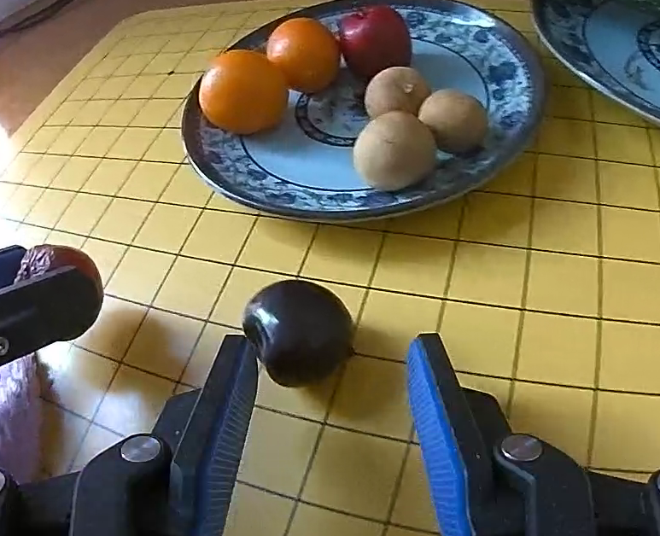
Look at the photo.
(1) Give me the range from the camera to the dark plum located at column 299, row 333.
Solution: About 131 millimetres.
(2) Depth to the spot at column 182, row 62, please.
Solution: About 268 millimetres.
(3) Less than 97 millimetres from the camera: is that where the spot at column 94, row 513 is?
Solution: Yes.
(4) Quick one: the spot at column 420, row 480 or the spot at column 21, row 399, which is farther out from the camera?
Solution: The spot at column 21, row 399.
